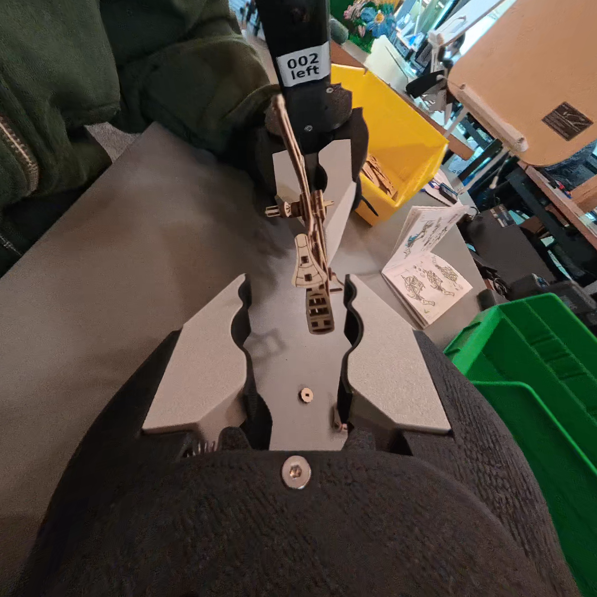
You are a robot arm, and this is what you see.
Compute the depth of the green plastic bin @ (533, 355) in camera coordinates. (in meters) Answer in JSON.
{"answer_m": 0.303}
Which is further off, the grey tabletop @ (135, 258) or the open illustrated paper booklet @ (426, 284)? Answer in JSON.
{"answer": "open illustrated paper booklet"}
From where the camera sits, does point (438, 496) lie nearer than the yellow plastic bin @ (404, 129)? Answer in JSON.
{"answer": true}
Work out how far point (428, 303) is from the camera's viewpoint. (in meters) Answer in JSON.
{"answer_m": 0.328}
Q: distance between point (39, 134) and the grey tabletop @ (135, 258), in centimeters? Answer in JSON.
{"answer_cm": 8.1}
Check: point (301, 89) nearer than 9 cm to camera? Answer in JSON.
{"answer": false}
